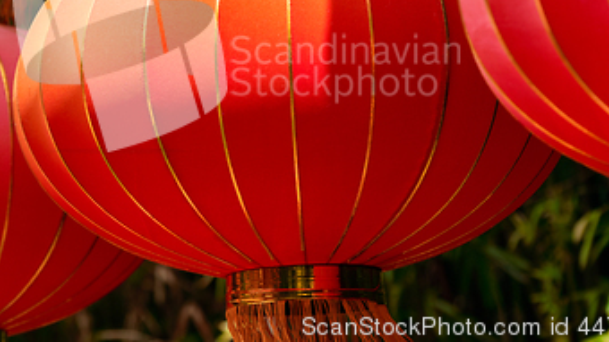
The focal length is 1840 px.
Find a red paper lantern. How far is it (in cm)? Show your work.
Pixel: (278, 99)
Edge pixels: (20, 72), (552, 153)
Apparent size = sqrt((552 - 20)**2 + (153 - 72)**2) = 538 px
Actual size ~ 35.0 cm
Distance from the camera = focal length * actual size / apparent size = 1840 * 35.0 / 538 = 119.7 cm
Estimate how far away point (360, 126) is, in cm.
117.1
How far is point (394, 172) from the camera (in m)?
1.188
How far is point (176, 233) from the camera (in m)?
1.230
